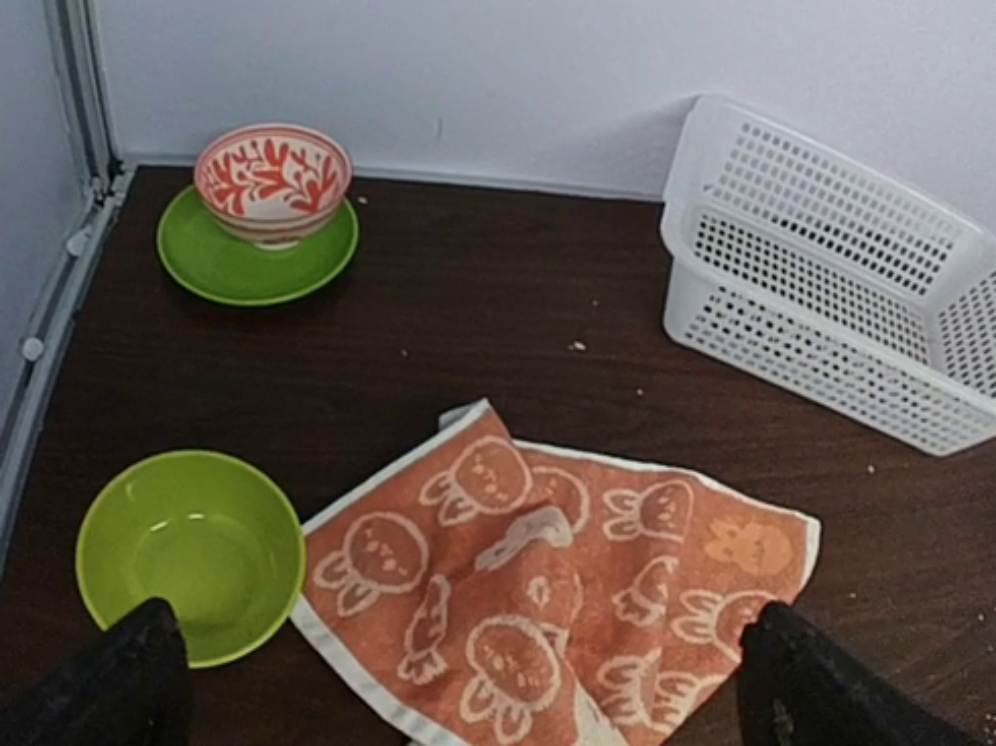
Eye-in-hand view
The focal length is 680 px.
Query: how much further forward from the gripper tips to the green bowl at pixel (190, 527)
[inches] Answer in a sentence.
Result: Along the tool axis, the green bowl at pixel (190, 527) sits beyond the tool tip by 7.4 inches.
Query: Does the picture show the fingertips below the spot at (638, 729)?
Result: No.
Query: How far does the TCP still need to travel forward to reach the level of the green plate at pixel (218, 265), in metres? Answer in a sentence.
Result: Along the gripper's pointing direction, the green plate at pixel (218, 265) lies ahead of the fingertips by 0.383 metres.
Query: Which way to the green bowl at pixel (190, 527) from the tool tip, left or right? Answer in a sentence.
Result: Measured against the claw, the green bowl at pixel (190, 527) lies left.
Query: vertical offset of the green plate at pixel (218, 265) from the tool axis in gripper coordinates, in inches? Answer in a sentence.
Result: The up/down move of the end effector in its own frame that lines it up with the green plate at pixel (218, 265) is 3.6 inches down.
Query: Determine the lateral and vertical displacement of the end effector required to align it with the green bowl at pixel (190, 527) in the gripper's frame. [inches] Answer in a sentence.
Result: To line the gripper up with the green bowl at pixel (190, 527) in its own frame, it should move 5.8 inches to the left and 6.5 inches down.
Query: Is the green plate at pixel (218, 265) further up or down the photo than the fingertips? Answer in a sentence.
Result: In the photo, the green plate at pixel (218, 265) appears further up.
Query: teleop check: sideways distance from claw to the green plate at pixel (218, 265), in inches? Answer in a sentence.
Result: The lateral shift required before the jaws line up with the green plate at pixel (218, 265) is 7.1 inches to the left.
